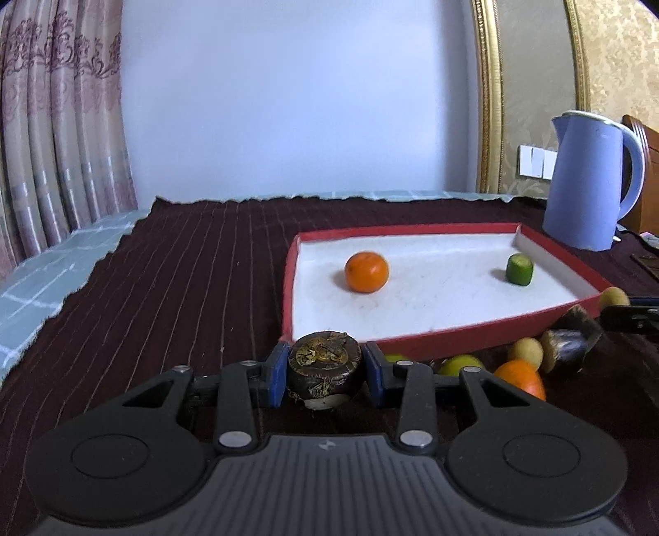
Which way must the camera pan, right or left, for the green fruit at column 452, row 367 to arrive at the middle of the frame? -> right
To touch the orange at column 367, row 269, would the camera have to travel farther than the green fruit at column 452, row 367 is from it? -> yes
